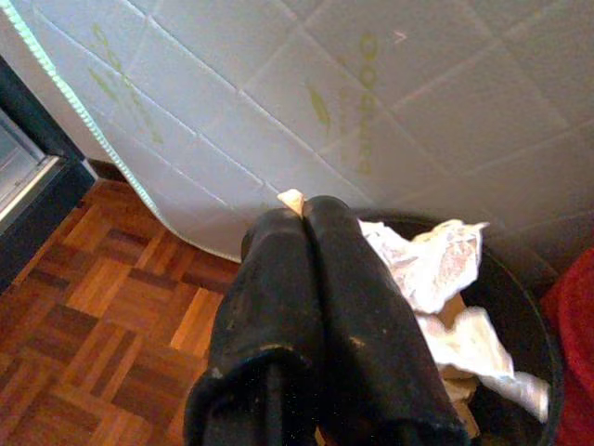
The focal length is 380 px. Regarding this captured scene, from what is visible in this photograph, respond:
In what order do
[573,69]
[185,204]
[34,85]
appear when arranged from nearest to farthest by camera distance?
1. [573,69]
2. [185,204]
3. [34,85]

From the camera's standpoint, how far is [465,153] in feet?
1.078

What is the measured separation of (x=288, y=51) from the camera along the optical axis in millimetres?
312

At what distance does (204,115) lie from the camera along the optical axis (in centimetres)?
42.3

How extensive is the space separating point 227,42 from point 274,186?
0.196 m

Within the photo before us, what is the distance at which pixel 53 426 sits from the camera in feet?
2.321

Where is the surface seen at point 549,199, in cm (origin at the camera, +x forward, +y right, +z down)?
(33.3, 23.1, -1.9)

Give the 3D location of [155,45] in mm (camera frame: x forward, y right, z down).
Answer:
(365, -135, -172)

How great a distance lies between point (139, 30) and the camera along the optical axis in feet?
1.170

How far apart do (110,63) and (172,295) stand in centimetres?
51.1

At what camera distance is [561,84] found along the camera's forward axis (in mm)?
251

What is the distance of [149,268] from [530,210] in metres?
0.745

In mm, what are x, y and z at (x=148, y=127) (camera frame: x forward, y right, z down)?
(489, -191, -122)

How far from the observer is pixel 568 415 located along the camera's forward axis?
0.318 meters

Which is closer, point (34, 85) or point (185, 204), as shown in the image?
point (185, 204)

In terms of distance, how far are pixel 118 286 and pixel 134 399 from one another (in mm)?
248

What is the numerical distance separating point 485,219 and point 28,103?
93.5cm

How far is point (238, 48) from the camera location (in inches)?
12.96

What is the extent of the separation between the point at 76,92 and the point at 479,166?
0.493 metres

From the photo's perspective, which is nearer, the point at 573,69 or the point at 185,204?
the point at 573,69

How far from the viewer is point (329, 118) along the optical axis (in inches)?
13.99

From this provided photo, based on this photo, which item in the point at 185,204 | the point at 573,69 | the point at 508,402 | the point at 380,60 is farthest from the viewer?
the point at 185,204

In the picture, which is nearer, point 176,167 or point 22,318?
point 176,167
